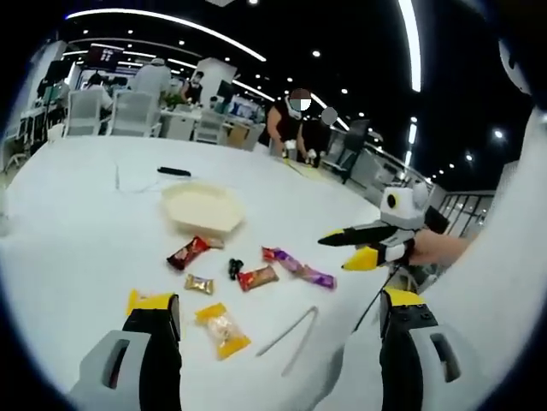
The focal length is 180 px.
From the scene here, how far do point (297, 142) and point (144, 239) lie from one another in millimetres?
1584

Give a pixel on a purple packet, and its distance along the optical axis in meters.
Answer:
(299,265), 0.369 meters

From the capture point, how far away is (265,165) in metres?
1.12

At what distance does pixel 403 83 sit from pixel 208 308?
13.645 feet

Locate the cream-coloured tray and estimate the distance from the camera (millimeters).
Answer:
[204, 208], 427 millimeters

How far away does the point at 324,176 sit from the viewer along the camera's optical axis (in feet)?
5.68

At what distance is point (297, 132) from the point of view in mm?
1553

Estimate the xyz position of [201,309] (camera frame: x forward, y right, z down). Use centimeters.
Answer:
(21.2, -10.6, 13.9)

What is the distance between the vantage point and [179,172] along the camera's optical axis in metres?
0.52

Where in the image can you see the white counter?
[76, 222]

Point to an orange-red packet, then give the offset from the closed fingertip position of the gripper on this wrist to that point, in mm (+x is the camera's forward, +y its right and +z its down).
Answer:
(256, 276), offset (174, -32, 65)

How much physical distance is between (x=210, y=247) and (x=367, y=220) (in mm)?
957

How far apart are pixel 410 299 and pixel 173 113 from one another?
296.4 cm

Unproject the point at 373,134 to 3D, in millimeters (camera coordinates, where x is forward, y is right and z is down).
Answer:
(4354, 2757, -2150)

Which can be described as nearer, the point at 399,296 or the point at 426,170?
the point at 399,296

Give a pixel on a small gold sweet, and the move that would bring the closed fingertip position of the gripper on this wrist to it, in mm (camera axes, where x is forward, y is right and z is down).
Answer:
[198,283], offset (119, -116, 62)

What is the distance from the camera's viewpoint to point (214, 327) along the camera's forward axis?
0.644 ft

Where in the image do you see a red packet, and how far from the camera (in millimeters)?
(187,252), 278 millimeters

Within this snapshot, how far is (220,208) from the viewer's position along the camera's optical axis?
18.03 inches

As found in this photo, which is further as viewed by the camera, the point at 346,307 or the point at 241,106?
the point at 241,106

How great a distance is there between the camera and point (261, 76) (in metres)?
4.45

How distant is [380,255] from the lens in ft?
0.69
